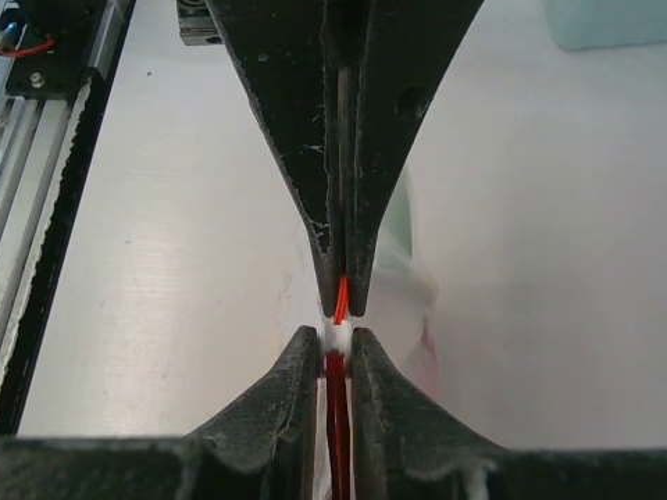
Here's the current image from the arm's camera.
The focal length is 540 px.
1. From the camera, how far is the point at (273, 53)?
The point at (273, 53) lies at roughly 0.102 meters from the camera.
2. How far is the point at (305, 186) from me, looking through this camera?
Measured from the camera, the point at (305, 186) is 0.134 meters away.
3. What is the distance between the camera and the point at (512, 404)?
The depth of the point at (512, 404) is 0.403 meters.
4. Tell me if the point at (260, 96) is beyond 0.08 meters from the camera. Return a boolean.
True
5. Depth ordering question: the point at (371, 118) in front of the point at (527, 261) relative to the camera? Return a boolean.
True
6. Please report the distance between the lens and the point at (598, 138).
The camera depth at the point at (598, 138) is 0.497 meters.
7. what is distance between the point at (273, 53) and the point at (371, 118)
The distance of the point at (273, 53) from the point at (371, 118) is about 0.027 meters.
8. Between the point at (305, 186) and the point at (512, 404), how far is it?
The estimated distance from the point at (305, 186) to the point at (512, 404) is 0.332 meters.
